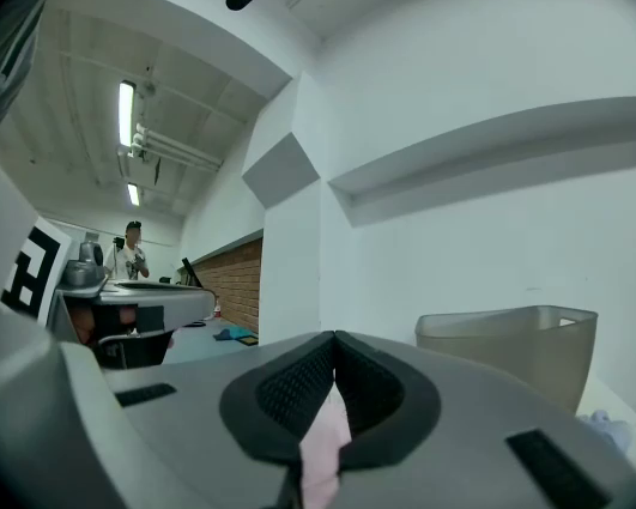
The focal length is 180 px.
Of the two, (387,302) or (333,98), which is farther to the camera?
(333,98)

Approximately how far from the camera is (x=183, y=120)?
168.5cm

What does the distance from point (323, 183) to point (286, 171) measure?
6.73 inches

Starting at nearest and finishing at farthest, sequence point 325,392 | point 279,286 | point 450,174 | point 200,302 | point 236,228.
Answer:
1. point 325,392
2. point 200,302
3. point 450,174
4. point 279,286
5. point 236,228

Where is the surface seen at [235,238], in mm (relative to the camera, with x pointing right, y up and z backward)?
(-616, 112, -1301)

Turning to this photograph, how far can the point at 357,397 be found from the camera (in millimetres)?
82

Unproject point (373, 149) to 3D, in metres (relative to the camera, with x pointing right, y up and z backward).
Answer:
(0.173, 0.341, -0.514)

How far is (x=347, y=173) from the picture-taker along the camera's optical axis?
58.6 centimetres

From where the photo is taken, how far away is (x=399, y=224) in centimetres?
58.7

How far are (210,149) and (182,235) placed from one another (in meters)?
2.816

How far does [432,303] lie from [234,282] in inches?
60.22

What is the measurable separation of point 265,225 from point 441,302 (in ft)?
2.634

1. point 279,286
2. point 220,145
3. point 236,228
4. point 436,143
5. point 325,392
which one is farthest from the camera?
point 220,145

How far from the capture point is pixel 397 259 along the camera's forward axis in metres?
0.579

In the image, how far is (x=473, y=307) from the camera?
0.391 meters

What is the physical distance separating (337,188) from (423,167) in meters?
0.331

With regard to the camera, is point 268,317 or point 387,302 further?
point 268,317

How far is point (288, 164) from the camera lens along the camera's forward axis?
2.168ft

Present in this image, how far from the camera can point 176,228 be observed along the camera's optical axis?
13.339ft

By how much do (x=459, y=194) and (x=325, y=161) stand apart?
50.1 cm

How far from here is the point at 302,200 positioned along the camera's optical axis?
0.690 metres

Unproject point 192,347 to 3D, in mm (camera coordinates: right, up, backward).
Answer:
(-633, -467, -770)

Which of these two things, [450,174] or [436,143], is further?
[450,174]
